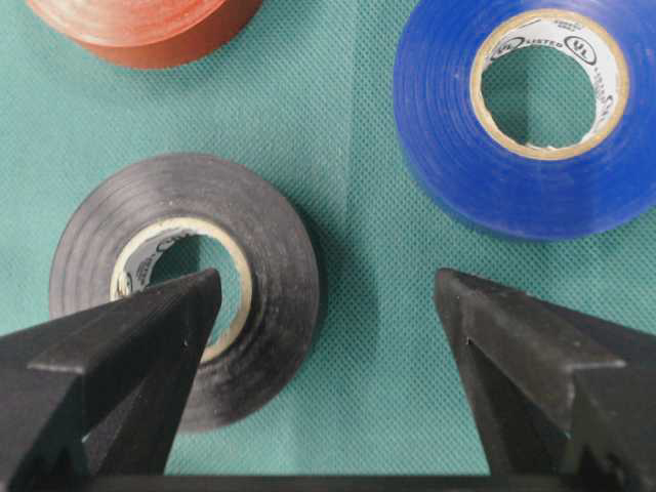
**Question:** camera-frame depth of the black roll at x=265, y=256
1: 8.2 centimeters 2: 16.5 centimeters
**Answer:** 2

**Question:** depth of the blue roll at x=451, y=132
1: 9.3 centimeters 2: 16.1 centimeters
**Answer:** 2

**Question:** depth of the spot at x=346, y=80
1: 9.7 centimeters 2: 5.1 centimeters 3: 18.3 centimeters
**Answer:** 3

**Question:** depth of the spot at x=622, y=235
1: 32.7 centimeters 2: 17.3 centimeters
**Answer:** 2

